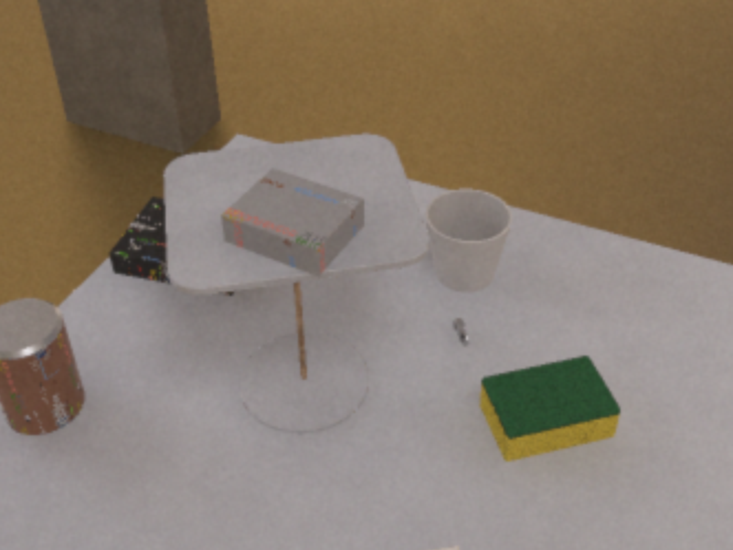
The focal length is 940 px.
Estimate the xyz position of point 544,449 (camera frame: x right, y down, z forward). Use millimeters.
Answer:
(159, 155, 856)

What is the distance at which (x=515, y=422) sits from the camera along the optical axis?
840mm

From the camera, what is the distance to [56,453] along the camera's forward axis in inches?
34.26

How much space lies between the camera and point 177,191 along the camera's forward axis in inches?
31.26

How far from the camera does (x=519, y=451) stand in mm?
849

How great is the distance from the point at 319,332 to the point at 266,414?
121mm

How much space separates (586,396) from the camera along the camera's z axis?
861mm

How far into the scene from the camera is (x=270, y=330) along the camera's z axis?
0.982 meters

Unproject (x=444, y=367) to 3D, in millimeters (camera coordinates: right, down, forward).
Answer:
(78, 91, 941)

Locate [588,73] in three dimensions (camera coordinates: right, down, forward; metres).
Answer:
(0.673, -0.609, 2.811)

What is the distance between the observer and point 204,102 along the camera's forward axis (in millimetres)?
2531

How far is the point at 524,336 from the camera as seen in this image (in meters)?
0.970

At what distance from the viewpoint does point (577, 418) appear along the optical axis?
842 millimetres
